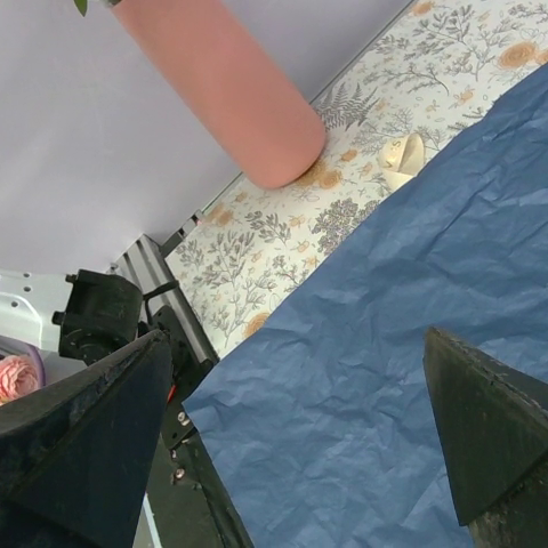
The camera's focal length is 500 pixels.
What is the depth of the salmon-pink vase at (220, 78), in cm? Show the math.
True size: about 10.5 cm
Opposite edges: (189, 106), (259, 46)
Size in pixels = sqrt((259 - 189)^2 + (106 - 46)^2) = 92 px
Distance from the camera = focal length * true size / size in pixels = 500 * 10.5 / 92 = 57.1 cm
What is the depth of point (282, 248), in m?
0.578
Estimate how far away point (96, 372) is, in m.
0.106
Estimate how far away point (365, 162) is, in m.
0.577
